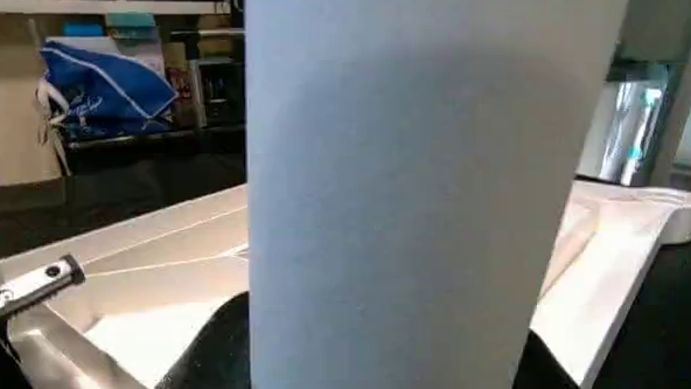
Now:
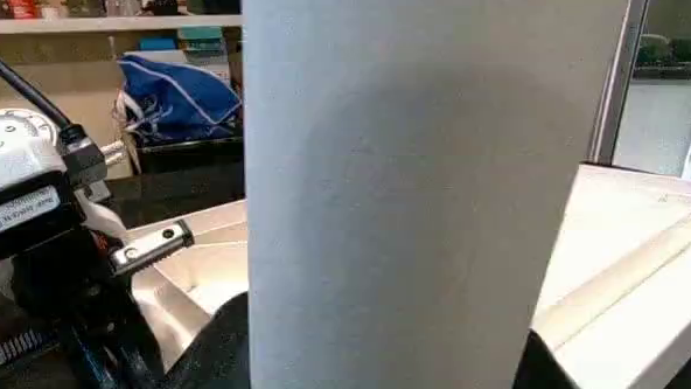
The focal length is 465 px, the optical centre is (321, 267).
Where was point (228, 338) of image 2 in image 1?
on the gripper
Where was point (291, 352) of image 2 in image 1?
moved
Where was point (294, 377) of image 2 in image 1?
moved
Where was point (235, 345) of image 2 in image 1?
on the gripper
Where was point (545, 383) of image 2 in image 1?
on the gripper
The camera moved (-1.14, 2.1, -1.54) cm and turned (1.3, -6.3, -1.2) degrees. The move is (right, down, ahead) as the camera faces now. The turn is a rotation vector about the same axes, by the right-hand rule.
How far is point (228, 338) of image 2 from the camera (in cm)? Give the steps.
In image 1: it moves with the camera, so can't triangulate
Depth by eye ≈ 7.4 cm
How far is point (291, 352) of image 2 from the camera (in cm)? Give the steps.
In image 1: it moved, so can't triangulate
Depth by eye ≈ 6.0 cm
